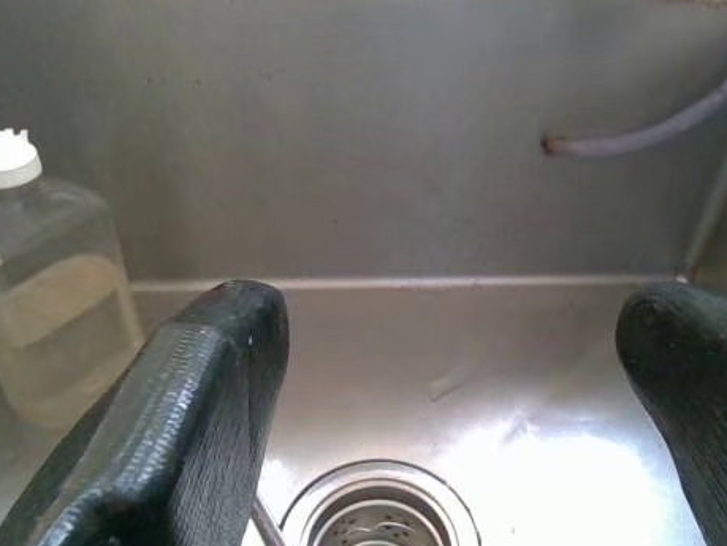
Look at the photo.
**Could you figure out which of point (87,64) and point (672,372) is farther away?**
Point (87,64)

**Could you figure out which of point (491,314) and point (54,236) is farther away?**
Point (491,314)

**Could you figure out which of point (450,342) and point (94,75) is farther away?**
Point (450,342)

